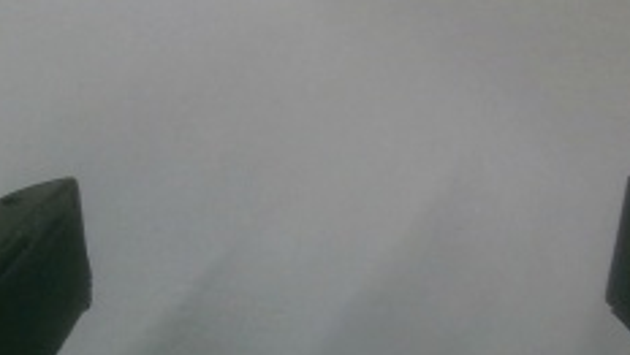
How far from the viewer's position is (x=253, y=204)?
14.4 cm

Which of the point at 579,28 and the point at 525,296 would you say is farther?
the point at 579,28

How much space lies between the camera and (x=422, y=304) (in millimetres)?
133

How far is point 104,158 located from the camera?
14.9 centimetres

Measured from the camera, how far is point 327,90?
164 millimetres

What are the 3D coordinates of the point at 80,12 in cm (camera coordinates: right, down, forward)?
(-7.2, -5.1, 17.6)

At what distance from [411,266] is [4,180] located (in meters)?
0.102

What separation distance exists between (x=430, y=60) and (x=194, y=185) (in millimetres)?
78

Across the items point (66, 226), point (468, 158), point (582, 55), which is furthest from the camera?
point (582, 55)

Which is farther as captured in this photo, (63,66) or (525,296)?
(63,66)

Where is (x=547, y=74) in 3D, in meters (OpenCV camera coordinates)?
(0.067, -0.030, 0.172)

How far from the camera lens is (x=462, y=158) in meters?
0.155

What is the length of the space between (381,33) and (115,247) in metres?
0.098

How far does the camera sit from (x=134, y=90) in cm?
16.1

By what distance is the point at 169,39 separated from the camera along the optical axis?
0.172m

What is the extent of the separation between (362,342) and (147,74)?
0.308 ft

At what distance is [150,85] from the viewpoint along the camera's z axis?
0.533 ft

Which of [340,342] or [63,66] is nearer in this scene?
[340,342]

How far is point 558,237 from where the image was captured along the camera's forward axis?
0.473 feet

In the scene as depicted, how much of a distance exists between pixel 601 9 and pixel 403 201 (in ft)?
0.326

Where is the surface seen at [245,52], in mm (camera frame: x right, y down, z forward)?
(-20, -36, 170)

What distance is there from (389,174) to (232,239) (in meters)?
0.043

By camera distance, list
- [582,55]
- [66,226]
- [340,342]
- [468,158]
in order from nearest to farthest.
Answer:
[66,226] → [340,342] → [468,158] → [582,55]
